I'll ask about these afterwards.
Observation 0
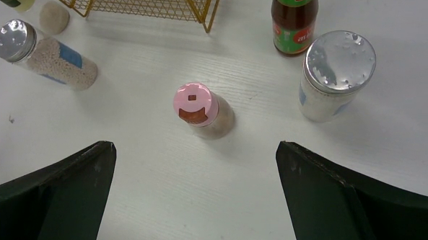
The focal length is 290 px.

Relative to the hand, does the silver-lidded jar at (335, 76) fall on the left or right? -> Pretty sure it's right.
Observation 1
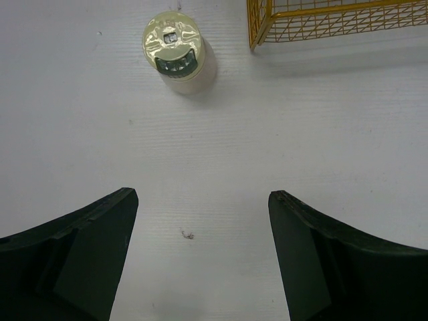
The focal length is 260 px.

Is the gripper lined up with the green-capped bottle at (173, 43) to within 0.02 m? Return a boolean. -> false
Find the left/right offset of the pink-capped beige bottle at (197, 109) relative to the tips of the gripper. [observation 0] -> Roughly 0.002 m right.
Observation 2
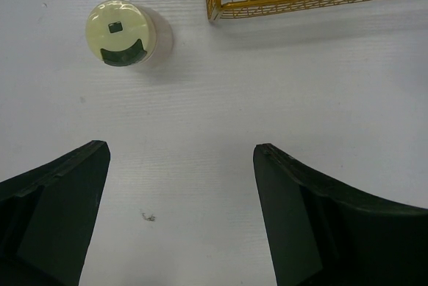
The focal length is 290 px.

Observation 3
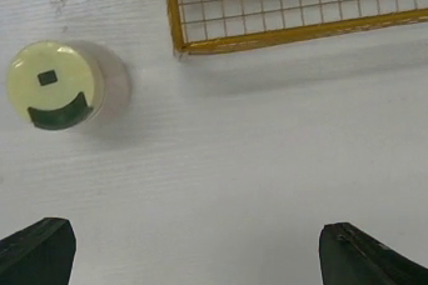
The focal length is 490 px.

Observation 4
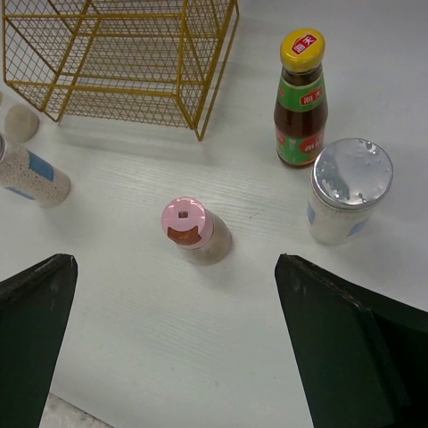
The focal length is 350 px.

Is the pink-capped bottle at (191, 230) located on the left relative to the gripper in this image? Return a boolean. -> false
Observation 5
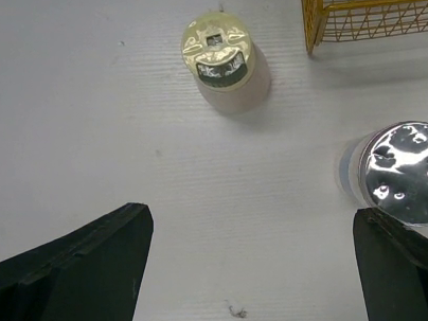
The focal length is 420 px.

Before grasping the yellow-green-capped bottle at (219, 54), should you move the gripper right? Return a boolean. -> false
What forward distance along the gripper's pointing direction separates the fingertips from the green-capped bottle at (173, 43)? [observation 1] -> That'd be 0.115 m.
